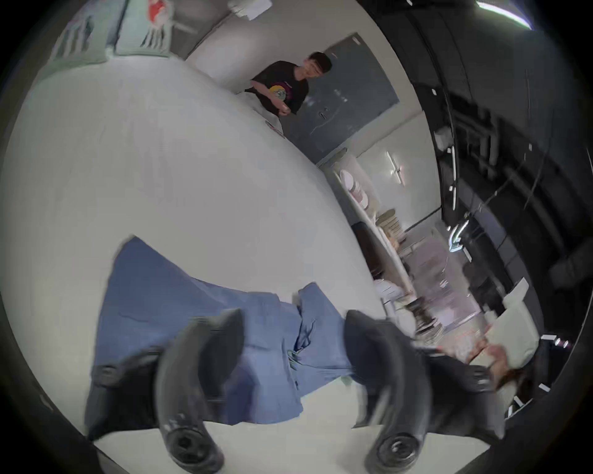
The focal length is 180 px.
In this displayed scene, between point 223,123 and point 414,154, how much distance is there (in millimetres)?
4060

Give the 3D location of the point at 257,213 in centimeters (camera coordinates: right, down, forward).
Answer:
(-8.0, -4.6, 34.2)

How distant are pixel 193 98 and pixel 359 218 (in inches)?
80.28

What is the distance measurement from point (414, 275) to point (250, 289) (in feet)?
26.10

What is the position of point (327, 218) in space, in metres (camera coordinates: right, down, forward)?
(0.130, -0.077, 0.733)

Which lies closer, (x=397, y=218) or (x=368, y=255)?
(x=368, y=255)

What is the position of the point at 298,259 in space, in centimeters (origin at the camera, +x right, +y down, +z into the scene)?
(0.3, 4.8, 37.1)

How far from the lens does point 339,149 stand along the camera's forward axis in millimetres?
2854

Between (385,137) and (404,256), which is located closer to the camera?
(385,137)

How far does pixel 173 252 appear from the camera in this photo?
0.543 ft

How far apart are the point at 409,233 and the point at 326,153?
4424 mm

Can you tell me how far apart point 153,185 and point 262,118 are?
102.4cm

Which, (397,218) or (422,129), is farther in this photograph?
(397,218)

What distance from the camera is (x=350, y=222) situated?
2.14 metres

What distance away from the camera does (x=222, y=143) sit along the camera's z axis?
15.09 inches

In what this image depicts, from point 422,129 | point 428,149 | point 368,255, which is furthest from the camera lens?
point 428,149

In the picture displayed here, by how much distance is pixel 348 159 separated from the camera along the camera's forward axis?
9.249 ft

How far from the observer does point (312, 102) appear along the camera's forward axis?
2151 millimetres

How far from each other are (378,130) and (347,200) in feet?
5.43

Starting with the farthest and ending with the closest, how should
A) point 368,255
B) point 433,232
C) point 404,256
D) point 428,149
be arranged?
1. point 404,256
2. point 433,232
3. point 428,149
4. point 368,255

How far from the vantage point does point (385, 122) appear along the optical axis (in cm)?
247.7

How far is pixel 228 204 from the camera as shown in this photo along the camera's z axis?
0.943ft

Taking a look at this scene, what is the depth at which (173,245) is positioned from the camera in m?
0.17
